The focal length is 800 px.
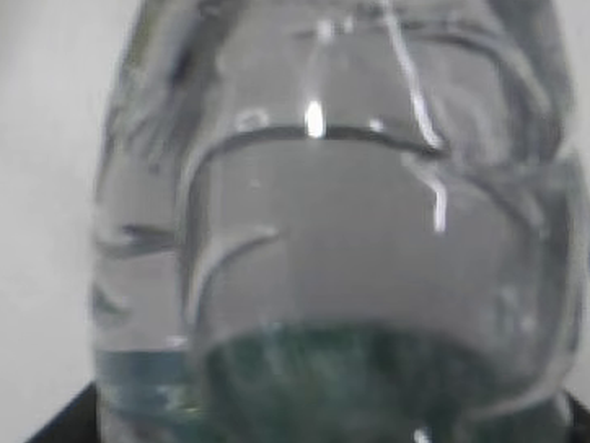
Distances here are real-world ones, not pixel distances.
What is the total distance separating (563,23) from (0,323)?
0.663 ft

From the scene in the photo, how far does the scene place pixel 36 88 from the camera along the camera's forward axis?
0.247 meters

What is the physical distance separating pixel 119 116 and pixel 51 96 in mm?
22

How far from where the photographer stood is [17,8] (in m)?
0.243

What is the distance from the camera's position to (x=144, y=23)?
24.8cm

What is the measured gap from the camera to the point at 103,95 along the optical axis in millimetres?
248

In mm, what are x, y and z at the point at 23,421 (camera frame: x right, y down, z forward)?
(-86, 63, 258)

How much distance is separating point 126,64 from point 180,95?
20 mm

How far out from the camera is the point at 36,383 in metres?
0.257

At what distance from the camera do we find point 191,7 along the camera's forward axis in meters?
0.251

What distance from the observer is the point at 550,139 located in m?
0.262

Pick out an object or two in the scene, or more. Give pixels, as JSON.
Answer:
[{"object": "bottle", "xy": [338, 263]}]

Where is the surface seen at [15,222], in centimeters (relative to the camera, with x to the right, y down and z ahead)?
(-8.7, 0.0, 25.1)

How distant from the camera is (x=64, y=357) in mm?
257

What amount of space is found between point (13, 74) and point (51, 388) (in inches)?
3.90
